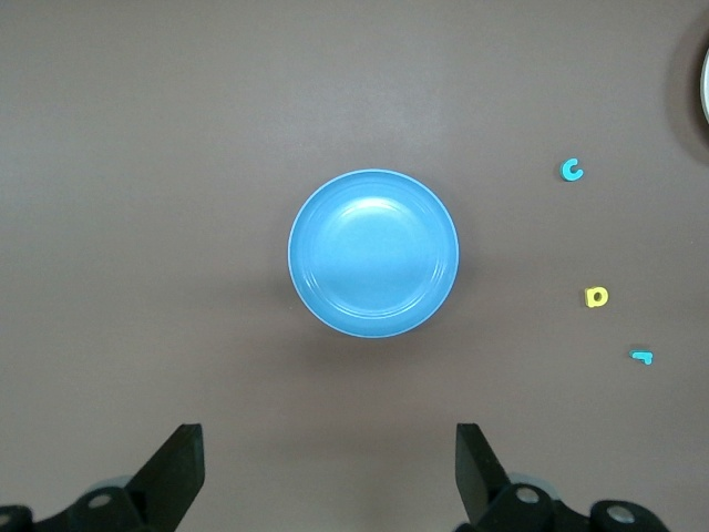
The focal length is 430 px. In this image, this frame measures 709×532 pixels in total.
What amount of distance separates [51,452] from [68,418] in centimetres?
5.7

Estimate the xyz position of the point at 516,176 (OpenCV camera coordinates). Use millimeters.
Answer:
(187, -111, 504)

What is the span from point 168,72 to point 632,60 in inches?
20.67

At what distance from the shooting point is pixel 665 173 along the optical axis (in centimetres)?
50.1

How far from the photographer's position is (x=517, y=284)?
1.728ft

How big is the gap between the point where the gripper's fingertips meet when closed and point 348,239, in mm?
364

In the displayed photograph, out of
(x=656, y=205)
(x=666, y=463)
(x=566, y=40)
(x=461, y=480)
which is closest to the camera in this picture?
(x=461, y=480)

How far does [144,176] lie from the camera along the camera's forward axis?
50.8cm

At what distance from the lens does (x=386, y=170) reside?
504 millimetres

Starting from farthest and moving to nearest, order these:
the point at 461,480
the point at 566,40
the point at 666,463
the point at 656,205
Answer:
1. the point at 666,463
2. the point at 656,205
3. the point at 566,40
4. the point at 461,480

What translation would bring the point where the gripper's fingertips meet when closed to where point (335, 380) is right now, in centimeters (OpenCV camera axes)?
(-1.9, 7.9, 38.7)

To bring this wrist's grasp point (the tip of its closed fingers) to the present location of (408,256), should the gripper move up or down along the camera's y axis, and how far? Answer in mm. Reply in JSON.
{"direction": "up", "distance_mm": 79}

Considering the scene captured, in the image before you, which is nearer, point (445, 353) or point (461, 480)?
point (461, 480)

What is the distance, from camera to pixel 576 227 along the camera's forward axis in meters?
0.514

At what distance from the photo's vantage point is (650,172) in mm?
501

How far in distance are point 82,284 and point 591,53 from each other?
2.173 ft

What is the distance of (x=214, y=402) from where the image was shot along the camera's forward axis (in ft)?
1.831

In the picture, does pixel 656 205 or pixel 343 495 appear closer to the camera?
pixel 656 205

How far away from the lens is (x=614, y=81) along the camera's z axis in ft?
1.588

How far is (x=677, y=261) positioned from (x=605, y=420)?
0.727ft

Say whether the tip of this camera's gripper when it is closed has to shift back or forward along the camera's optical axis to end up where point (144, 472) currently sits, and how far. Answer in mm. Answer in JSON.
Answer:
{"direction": "back", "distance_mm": 48}

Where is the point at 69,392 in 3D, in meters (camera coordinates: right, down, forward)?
(-0.379, 0.160, 0.558)

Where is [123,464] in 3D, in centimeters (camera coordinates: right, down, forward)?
(-31.7, 26.3, 57.6)

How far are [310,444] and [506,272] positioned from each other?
0.338 metres

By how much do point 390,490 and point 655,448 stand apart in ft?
1.167

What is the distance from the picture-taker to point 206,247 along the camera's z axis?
0.523m
